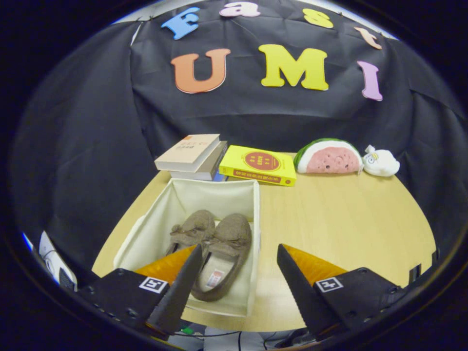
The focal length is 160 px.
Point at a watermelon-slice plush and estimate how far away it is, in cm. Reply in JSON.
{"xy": [328, 156], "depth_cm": 53.8}
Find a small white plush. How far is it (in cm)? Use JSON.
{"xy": [378, 160], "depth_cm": 50.8}
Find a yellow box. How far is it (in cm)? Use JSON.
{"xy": [265, 166], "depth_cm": 53.9}
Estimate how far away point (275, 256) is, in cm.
30.4
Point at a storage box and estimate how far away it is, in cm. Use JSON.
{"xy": [226, 198], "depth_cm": 31.7}
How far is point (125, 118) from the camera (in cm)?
64.0
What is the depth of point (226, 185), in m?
0.295
